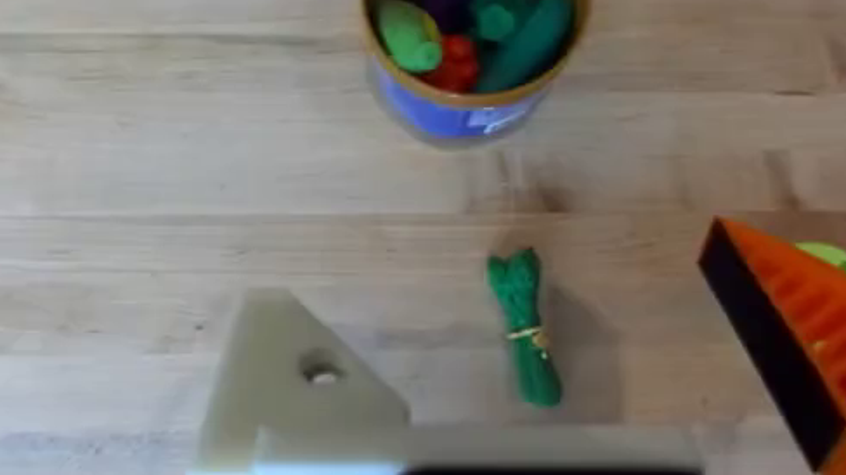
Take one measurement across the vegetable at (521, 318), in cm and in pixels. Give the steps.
Physical size ~ 9.5 cm
Opposite edges: (510, 254), (537, 406)
Apparent size = sqrt((537 - 510)**2 + (406 - 254)**2) = 154 px
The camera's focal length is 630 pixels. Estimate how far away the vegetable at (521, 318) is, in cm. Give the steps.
Distance = focal length * physical size / apparent size = 630 * 9.5 / 154 = 38.9 cm
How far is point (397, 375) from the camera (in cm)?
41.0
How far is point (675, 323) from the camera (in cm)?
42.5
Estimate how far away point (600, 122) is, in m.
0.46
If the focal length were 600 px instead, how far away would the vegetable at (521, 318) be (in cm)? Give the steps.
Distance = focal length * physical size / apparent size = 600 * 9.5 / 154 = 37.0 cm
